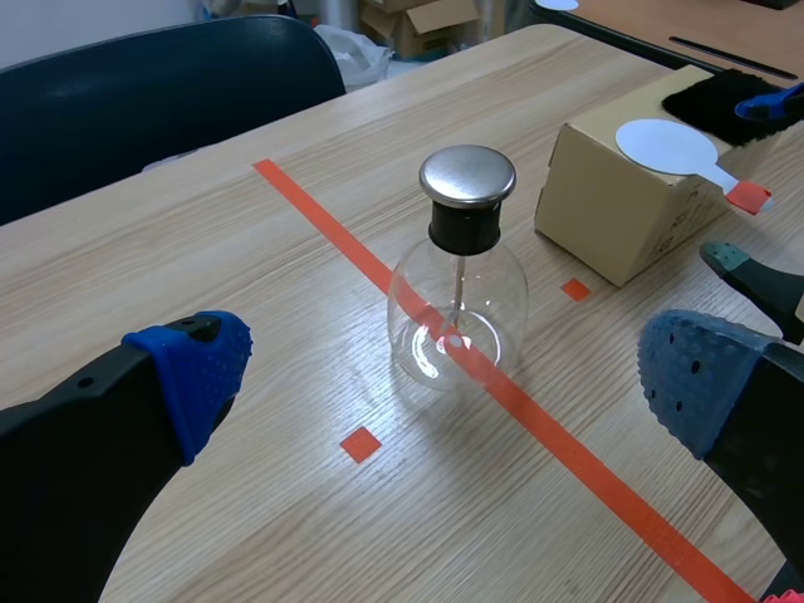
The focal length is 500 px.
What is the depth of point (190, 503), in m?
0.296
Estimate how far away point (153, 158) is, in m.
0.573
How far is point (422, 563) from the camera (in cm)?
27.6
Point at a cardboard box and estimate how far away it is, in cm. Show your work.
Location: (422, 30)
Opposite edges: (366, 31), (461, 28)
Size in pixels = √((461 − 366)² + (31 − 28)²) = 95 px
Physical size ≈ 41.8 cm
Depth = focal length × physical size / size in pixels = 500 × 41.8 / 95 = 220.0 cm
